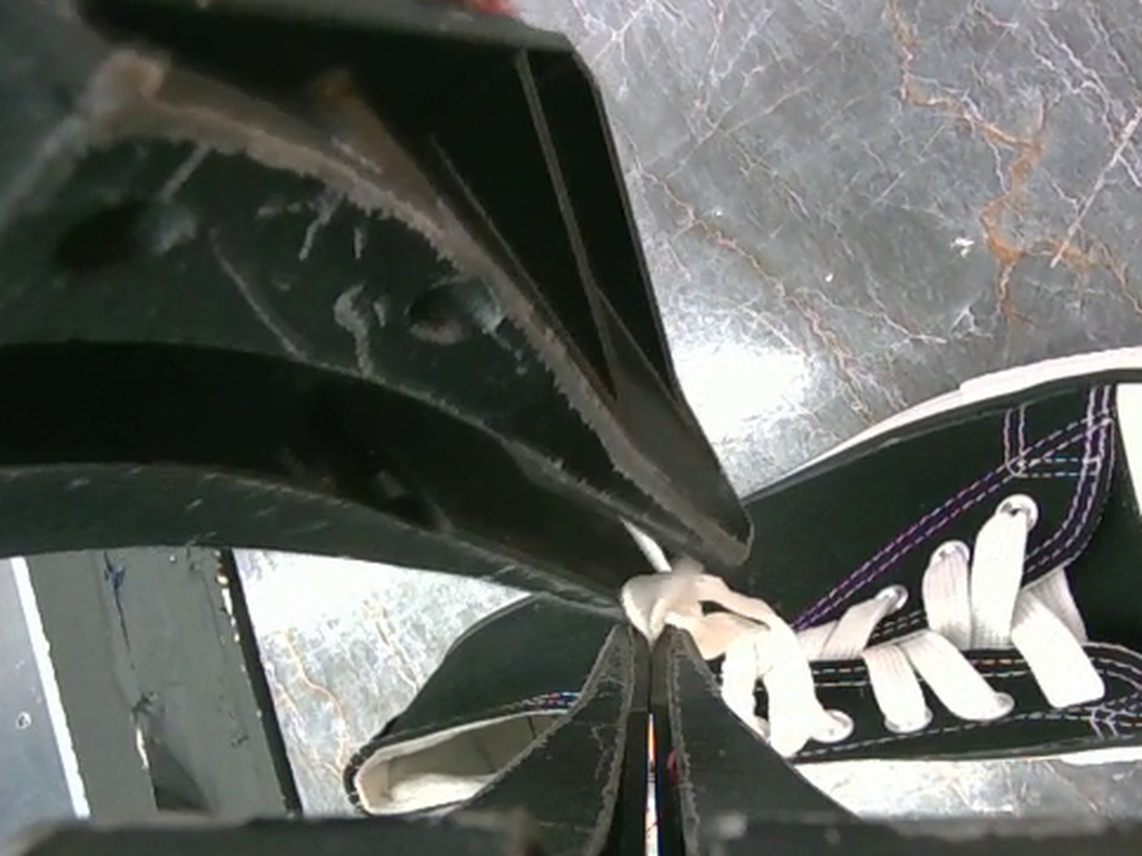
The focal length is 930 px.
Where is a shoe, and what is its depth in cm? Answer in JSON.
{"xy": [1131, 552], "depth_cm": 18.3}
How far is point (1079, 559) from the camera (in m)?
0.188
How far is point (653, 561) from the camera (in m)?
0.162
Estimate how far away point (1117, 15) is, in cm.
22.2
